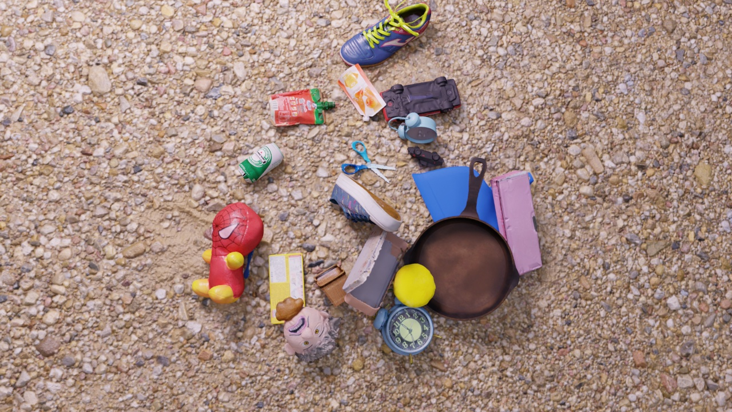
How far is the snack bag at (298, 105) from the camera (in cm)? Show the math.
Opposite edges: (270, 108), (335, 105)
Real size ≈ 15.3 cm
Size in the image = √((335 - 270)² + (108 - 105)²) = 65 px
Focal length ≈ 520 px
Distance from the camera = focal length × real size / size in the image = 520 × 15.3 / 65 = 122.4 cm
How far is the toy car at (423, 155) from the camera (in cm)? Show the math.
Opposite edges: (408, 152), (443, 162)
Real size ≈ 8.7 cm
Size in the image = √((443 - 408)² + (162 - 152)²) = 36 px
Distance from the camera = focal length × real size / size in the image = 520 × 8.7 / 36 = 125.7 cm
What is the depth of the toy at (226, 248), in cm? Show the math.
Opposite edges: (246, 204), (212, 300)
Real size ≈ 21.7 cm
Size in the image = √((246 - 212)² + (300 - 204)²) = 102 px
Distance from the camera = focal length × real size / size in the image = 520 × 21.7 / 102 = 110.6 cm
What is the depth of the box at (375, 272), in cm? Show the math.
Opposite edges: (392, 232), (356, 309)
Real size ≈ 18.0 cm
Size in the image = √((392 - 356)² + (309 - 232)²) = 85 px
Distance from the camera = focal length × real size / size in the image = 520 × 18.0 / 85 = 110.1 cm
